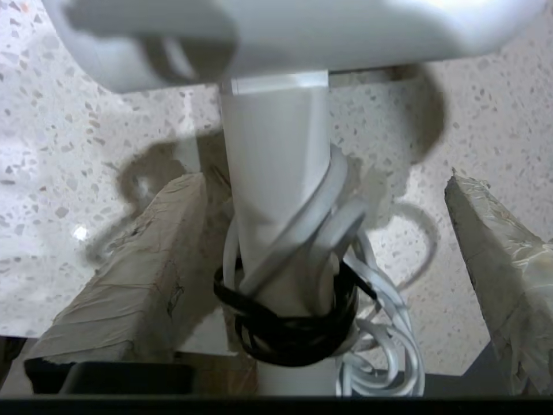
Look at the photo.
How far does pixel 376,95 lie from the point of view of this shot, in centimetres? 16 centimetres.
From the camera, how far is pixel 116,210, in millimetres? 158 millimetres.
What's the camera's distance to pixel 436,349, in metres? 0.24 metres.
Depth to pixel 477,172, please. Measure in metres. 0.19 metres.
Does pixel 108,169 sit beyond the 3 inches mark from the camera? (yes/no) Yes.
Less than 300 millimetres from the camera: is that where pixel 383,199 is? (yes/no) Yes.
